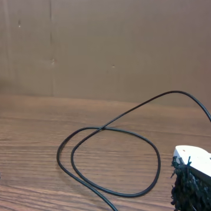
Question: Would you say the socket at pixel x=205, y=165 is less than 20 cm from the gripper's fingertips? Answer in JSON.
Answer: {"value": false}

